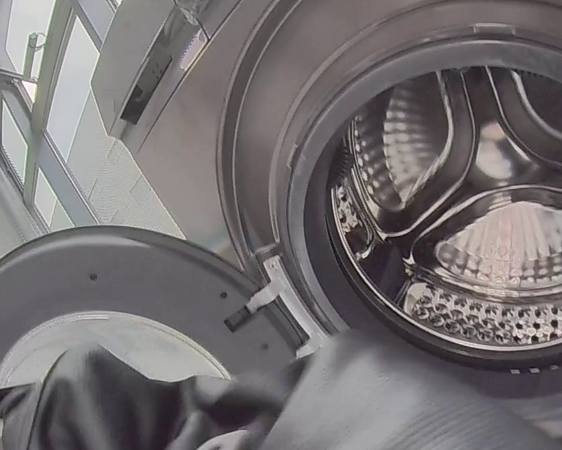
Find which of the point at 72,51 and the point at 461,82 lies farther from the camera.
The point at 72,51
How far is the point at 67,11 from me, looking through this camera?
1.564 m
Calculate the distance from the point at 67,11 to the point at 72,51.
0.251 m
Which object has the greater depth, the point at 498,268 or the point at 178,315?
The point at 498,268
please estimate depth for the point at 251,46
0.246 m
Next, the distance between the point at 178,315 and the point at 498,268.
0.476 m
